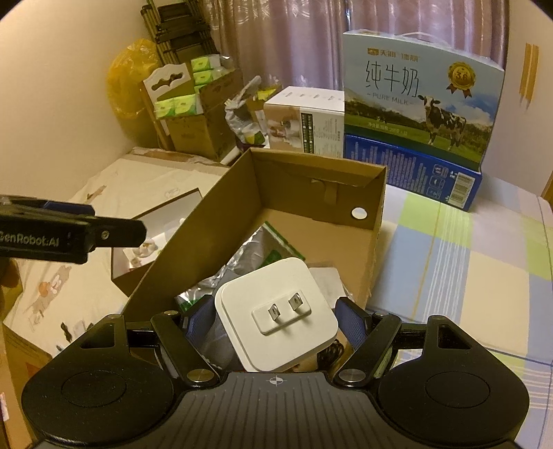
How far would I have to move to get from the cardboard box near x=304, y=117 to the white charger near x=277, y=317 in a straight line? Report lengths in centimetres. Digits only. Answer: 46.3
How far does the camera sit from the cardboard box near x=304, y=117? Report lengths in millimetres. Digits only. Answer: 481
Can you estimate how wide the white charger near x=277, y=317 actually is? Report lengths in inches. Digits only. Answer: 2.1
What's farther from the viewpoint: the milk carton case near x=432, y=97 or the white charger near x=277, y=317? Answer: milk carton case
